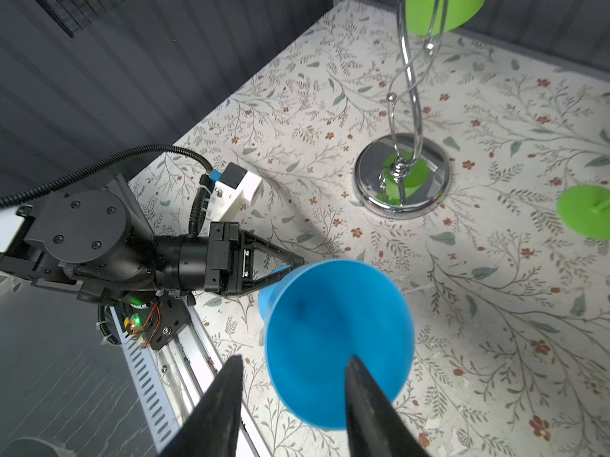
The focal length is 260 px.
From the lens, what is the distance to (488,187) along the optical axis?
1.285 feet

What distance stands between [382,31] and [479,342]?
609 millimetres

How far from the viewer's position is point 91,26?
0.418 m

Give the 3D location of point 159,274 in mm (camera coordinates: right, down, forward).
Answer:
(-148, 44, 254)

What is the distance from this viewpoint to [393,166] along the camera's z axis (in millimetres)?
410

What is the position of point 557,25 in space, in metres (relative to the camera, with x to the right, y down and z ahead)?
(0.429, -0.324, 0.451)

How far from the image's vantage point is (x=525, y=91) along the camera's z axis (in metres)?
0.441

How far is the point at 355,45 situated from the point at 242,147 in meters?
0.343

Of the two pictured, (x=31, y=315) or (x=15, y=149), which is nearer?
(x=15, y=149)

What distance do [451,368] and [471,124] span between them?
1.173 ft

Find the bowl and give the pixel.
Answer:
(336,328)

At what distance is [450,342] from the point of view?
1.073 feet

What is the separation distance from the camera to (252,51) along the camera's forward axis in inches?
24.87

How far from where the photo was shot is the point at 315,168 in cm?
47.5

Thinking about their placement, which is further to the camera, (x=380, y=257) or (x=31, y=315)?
(x=31, y=315)

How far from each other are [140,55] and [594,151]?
0.773 meters

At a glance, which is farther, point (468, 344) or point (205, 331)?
point (205, 331)

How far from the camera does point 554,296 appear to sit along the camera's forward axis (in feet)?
1.064
